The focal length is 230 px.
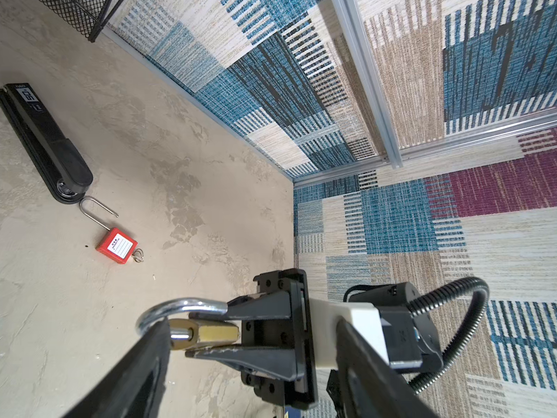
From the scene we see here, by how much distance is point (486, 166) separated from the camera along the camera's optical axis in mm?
719

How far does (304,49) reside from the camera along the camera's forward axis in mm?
496

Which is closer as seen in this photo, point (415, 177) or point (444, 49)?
point (444, 49)

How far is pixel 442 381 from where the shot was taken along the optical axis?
0.649m

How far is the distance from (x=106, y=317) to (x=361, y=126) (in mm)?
747

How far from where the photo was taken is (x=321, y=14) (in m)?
0.433

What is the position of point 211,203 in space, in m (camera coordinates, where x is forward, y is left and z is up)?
(0.564, 0.169, 0.012)

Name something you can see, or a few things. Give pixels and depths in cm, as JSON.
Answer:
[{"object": "black stapler", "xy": [45, 145], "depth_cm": 26.6}, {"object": "red padlock", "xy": [116, 247], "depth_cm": 34.8}]

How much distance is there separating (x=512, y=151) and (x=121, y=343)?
3.290 feet

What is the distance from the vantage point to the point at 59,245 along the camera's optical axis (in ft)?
0.985

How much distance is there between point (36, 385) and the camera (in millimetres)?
265

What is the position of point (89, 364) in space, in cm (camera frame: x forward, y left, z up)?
(31.5, 27.3, -20.9)

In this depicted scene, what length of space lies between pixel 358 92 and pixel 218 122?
1.227ft

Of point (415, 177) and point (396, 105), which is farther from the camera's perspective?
point (415, 177)

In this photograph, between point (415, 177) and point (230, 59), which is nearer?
point (230, 59)

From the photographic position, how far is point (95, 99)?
366 mm

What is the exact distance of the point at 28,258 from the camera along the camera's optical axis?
272 mm

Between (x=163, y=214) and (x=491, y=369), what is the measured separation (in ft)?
2.663
